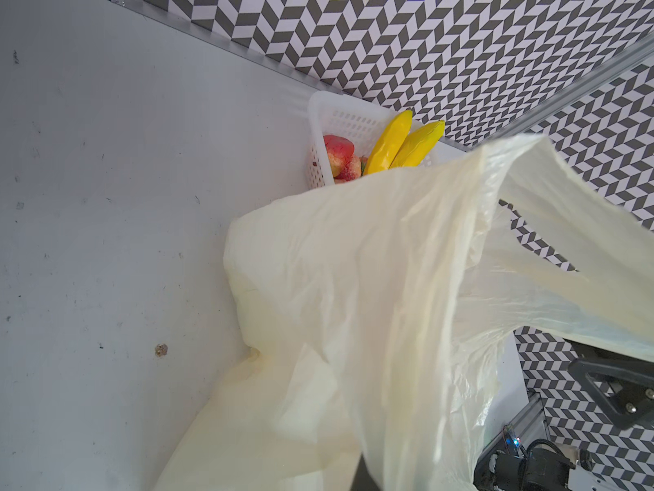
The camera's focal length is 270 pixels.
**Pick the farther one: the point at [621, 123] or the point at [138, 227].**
the point at [621, 123]

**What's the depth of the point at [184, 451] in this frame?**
12 inches

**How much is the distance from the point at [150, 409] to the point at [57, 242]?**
7 inches

